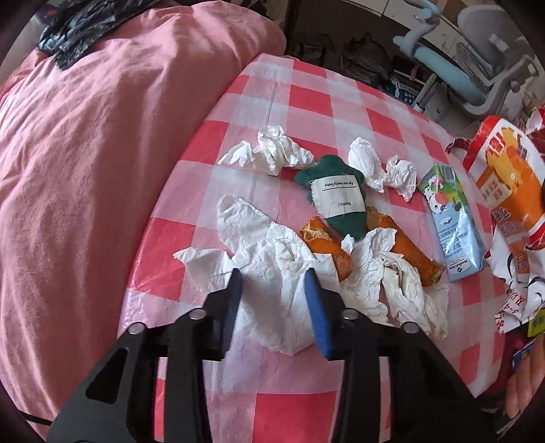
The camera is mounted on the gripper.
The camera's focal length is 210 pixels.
How far is the spot at pixel (414, 214) from me, looking through this camera?
[A] 183mm [B] 51mm [C] 96mm
[A] 183mm
I need the actual distance from the spot at pixel (201, 68) to the spot at pixel (260, 275), not the on-screen one.
[A] 235mm [B] 479mm
[A] 235mm
what is distance of the spot at pixel (260, 275) to the camera
[A] 59mm [B] 259mm [C] 123mm
[C] 123mm
Does the spot at pixel (403, 162) sit beyond the 290mm mark from the camera?
[A] Yes [B] No
[B] No
I want to know how far the spot at pixel (150, 299) is from the camera.
[A] 113mm [B] 57mm [C] 29mm
[A] 113mm
